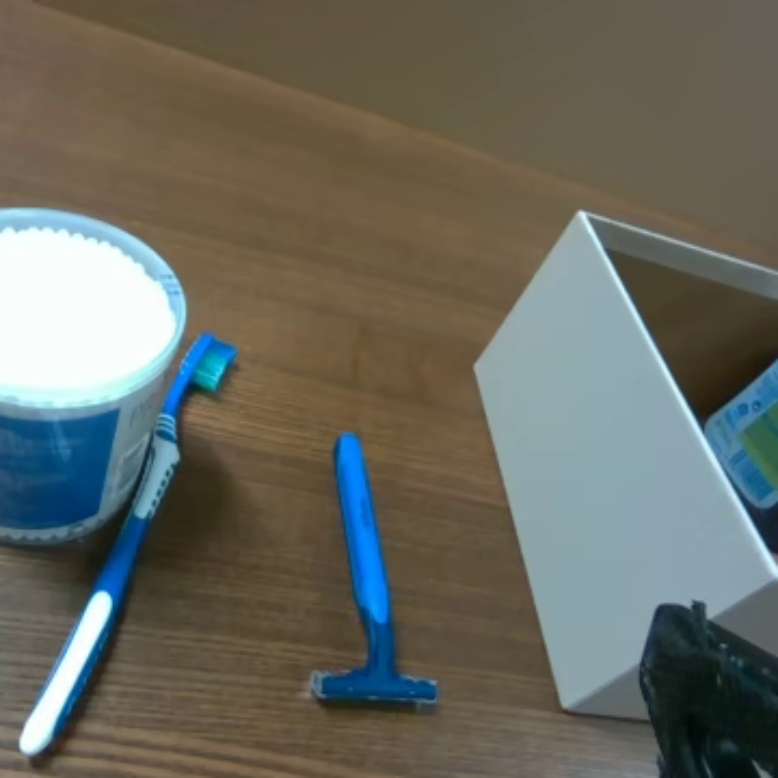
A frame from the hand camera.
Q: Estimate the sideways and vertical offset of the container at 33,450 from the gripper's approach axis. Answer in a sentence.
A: You'd move 0.077 metres left and 0.029 metres down.
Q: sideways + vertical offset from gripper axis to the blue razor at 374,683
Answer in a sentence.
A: Go 0.022 metres right and 0.118 metres down.
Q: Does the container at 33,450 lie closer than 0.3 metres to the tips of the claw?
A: Yes.
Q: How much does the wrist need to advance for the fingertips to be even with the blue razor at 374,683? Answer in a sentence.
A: That'd be 0.095 metres.
